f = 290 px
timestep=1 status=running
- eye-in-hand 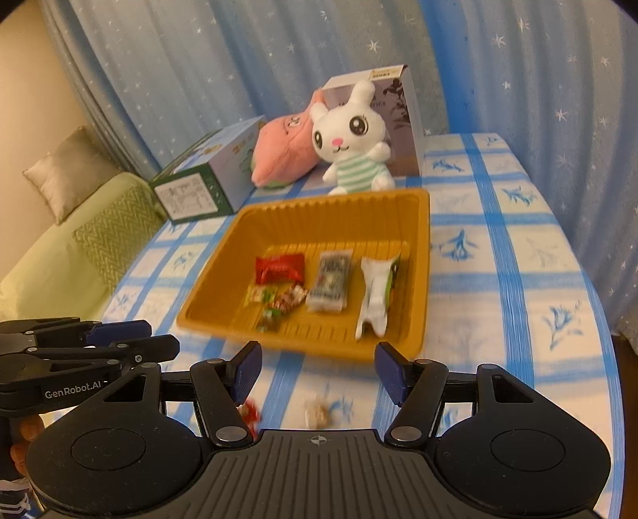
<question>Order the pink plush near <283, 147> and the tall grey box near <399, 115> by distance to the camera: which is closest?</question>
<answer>The tall grey box</answer>
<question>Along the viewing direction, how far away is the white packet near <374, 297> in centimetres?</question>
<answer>30.9 cm</answer>
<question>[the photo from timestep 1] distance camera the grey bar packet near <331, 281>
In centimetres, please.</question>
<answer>34.3 cm</answer>
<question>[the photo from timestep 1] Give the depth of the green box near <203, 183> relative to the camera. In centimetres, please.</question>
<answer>54.3 cm</answer>
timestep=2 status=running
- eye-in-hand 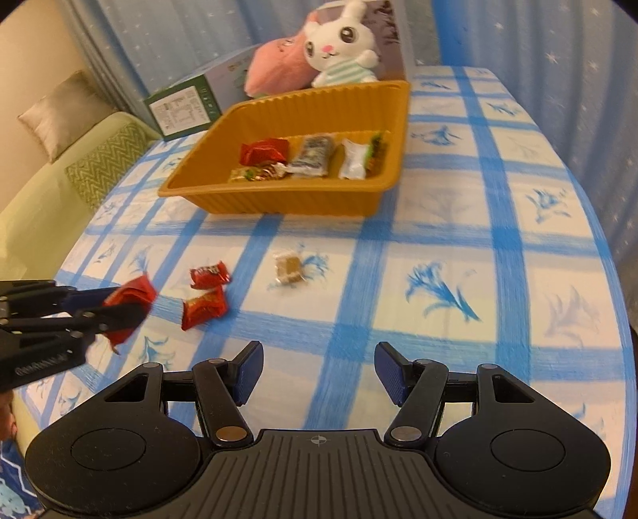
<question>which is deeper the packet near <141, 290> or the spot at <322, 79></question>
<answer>The spot at <322, 79></answer>
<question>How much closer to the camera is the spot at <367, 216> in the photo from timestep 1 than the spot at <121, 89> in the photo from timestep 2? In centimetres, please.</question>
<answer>67.5 cm</answer>
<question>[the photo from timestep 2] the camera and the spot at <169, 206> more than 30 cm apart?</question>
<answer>Yes</answer>
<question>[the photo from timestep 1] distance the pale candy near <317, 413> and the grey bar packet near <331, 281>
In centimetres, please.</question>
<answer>14.9 cm</answer>
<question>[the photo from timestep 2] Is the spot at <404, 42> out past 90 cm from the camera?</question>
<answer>No</answer>
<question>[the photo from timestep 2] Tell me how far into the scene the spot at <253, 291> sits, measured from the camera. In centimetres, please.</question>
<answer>26.6 cm</answer>
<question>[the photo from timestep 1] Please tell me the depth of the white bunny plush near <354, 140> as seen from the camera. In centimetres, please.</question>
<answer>39.2 cm</answer>
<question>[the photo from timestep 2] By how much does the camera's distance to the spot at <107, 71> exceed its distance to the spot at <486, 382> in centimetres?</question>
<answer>87.4 cm</answer>
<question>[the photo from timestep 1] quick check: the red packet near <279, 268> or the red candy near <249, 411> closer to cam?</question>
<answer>The red candy</answer>
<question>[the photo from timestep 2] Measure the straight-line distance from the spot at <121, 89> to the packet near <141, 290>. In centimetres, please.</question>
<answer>155.4 cm</answer>
